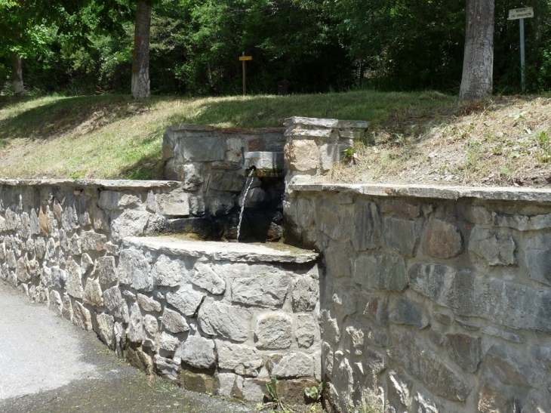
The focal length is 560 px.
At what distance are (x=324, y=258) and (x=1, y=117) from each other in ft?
41.1

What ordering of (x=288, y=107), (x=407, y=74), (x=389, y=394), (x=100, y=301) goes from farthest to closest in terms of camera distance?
(x=407, y=74) → (x=288, y=107) → (x=100, y=301) → (x=389, y=394)

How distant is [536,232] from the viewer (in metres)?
2.40

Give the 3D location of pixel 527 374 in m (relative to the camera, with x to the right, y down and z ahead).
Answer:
(1.09, 0.73, 2.45)

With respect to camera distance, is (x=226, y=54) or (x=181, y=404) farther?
(x=226, y=54)

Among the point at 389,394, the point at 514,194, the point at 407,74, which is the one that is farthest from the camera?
the point at 407,74

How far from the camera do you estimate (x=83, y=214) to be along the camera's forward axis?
5535mm

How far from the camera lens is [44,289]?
6.55 metres

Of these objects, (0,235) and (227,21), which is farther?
(227,21)

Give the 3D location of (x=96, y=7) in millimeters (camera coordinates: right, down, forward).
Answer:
(-3556, -3938, 11172)

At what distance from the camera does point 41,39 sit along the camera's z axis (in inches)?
622

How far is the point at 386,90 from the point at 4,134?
8113 millimetres

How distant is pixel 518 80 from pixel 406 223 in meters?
7.10

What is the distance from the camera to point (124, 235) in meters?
4.98

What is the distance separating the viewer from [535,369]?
2.42 m

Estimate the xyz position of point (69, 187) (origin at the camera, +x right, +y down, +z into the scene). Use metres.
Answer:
(-2.10, -0.19, 5.75)

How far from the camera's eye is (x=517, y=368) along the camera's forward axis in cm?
249

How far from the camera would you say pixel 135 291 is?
468cm

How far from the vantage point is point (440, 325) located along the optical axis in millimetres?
2941

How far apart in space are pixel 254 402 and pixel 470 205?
90.3 inches

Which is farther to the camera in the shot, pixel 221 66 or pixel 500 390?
pixel 221 66

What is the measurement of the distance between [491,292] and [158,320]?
2751 mm

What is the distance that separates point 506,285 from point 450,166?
1.56 meters
